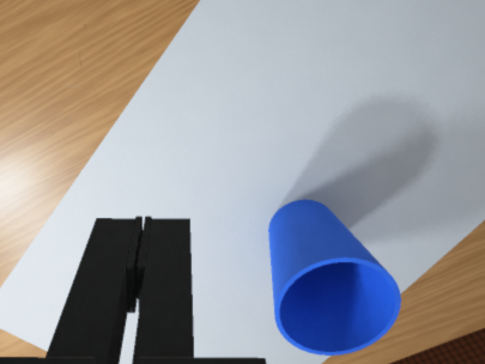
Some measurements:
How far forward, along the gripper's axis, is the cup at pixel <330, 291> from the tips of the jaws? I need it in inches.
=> 5.6 inches.
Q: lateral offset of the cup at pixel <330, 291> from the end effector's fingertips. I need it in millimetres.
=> Should be 115 millimetres to the right.
